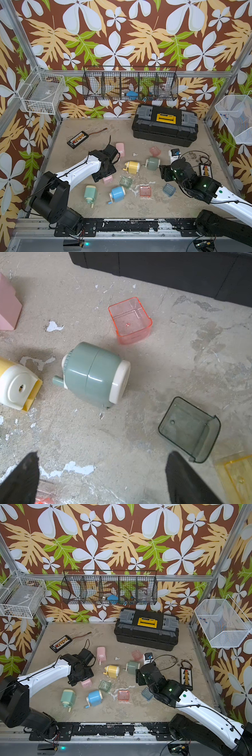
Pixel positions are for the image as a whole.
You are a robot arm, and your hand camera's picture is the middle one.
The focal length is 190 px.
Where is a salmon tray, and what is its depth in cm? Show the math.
Location: (130, 320)
Edges: (115, 327), (147, 315)
Apparent span = sqrt((147 - 115)^2 + (327 - 315)^2) = 34 px
Actual span: about 5.9 cm
Distance from the camera = focal length * actual span / apparent span = 190 * 5.9 / 34 = 33.0 cm
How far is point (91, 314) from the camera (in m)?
0.34
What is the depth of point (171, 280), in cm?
32.4
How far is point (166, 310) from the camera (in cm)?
32.5
